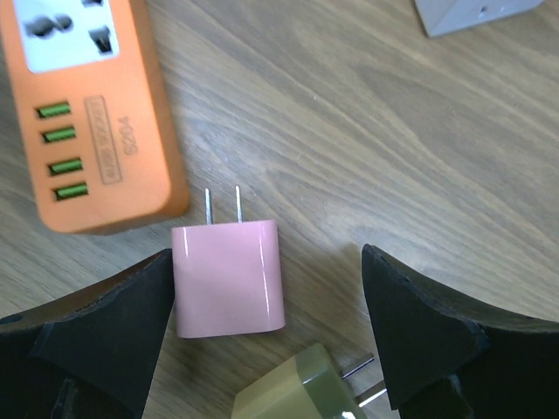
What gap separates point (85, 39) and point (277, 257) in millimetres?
108

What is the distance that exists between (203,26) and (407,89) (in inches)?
3.98

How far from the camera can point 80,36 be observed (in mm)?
127

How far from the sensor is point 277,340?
152 millimetres

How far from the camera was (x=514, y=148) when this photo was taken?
165 mm

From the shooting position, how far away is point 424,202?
160 millimetres

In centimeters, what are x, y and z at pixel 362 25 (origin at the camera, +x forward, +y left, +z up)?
(16.5, -3.9, 9.0)

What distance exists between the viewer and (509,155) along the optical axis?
16.4 cm

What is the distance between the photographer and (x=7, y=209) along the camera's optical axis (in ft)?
0.49

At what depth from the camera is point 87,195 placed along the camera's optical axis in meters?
0.12

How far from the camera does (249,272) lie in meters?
0.13

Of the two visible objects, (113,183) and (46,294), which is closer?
(113,183)

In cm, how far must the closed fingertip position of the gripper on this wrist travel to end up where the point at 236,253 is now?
2.5

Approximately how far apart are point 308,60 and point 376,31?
0.121 feet

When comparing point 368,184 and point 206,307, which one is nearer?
point 206,307

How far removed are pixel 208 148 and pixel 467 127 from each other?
123 mm

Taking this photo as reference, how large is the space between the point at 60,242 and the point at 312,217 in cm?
11.1

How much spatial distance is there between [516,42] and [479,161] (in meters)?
0.06

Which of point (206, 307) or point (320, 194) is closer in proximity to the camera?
point (206, 307)

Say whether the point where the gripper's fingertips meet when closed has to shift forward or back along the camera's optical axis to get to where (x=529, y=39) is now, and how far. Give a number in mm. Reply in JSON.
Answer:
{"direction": "forward", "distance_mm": 20}

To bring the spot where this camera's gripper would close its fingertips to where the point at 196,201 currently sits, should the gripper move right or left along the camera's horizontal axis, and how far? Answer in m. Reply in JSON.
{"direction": "left", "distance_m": 0.033}

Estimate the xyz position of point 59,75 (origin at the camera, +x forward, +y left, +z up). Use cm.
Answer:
(12.5, 8.1, 5.0)

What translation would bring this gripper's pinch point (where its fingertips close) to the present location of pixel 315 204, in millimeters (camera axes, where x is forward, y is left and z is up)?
(8, -21, 23)

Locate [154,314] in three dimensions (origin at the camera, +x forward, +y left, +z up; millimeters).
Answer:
(124, 46, -37)

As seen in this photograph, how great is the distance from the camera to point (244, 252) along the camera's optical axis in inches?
5.02
